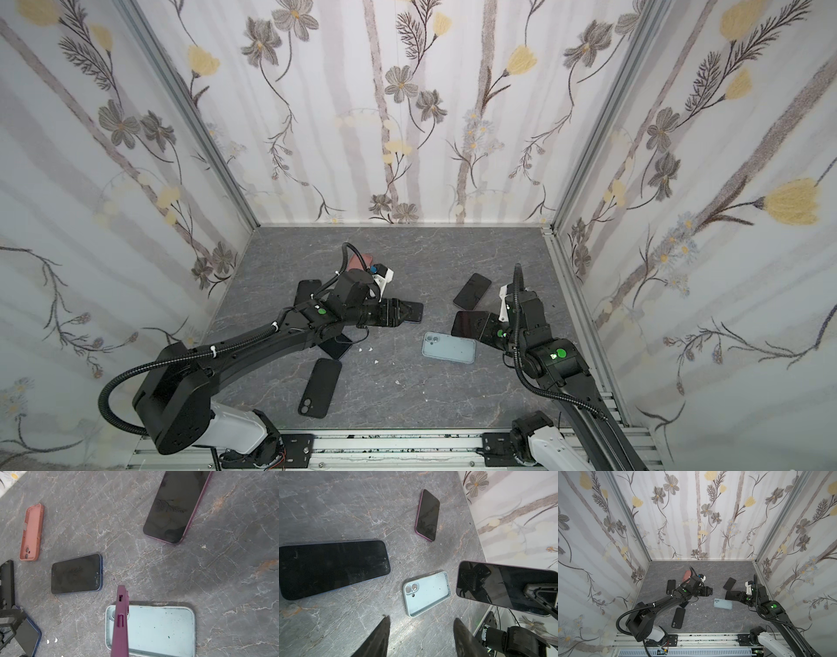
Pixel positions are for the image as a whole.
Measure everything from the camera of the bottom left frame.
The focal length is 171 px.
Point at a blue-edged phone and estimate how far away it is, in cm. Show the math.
Pixel: (77, 573)
Edge pixels: (75, 558), (78, 592)
Apparent size = √((78 - 75)² + (592 - 558)²) = 34 px
True size ≈ 7.0 cm
Depth = focal length · true size / apparent size = 171 · 7.0 / 34 = 35.2 cm
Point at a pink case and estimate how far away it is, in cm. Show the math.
Pixel: (31, 532)
Edge pixels: (28, 561), (36, 504)
Apparent size = √((36 - 28)² + (561 - 504)²) = 58 px
True size ≈ 15.4 cm
Depth = focal length · true size / apparent size = 171 · 15.4 / 58 = 45.4 cm
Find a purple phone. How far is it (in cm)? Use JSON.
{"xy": [121, 627], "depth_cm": 9.2}
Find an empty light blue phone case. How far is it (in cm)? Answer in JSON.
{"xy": [159, 633], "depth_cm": 26.5}
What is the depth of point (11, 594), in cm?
50.6
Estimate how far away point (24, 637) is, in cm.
44.9
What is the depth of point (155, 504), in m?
0.283
